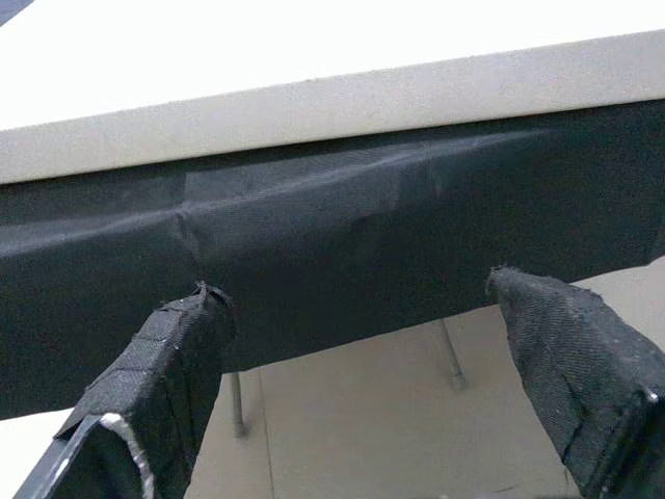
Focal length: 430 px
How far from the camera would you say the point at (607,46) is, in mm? That's 194 mm.
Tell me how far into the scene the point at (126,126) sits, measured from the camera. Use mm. Roughly 228 mm from the viewpoint.
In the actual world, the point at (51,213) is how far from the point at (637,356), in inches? My estimate is 10.2 in.
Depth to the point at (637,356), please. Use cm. 6.4 cm from the camera.
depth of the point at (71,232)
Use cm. Maybe 21.4 cm.
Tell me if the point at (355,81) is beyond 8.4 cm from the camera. yes
